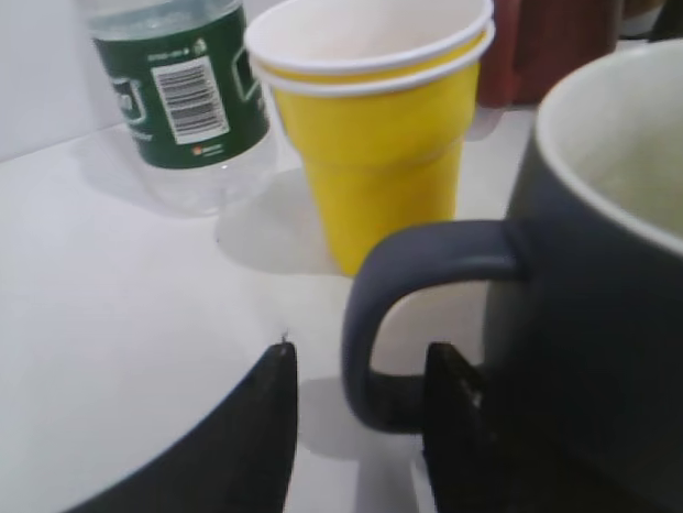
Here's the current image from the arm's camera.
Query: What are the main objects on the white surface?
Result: A dark mug, yellow cups, a clear bottle
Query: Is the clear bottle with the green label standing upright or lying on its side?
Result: The clear bottle is standing upright.
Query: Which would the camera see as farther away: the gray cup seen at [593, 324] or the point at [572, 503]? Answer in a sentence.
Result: Of the gray cup seen at [593, 324] and the point at [572, 503], the one farther from the camera is the gray cup seen at [593, 324].
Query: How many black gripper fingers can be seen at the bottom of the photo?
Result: There are two black gripper fingers.
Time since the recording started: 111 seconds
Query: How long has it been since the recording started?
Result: It has been 111 seconds since the recording started.
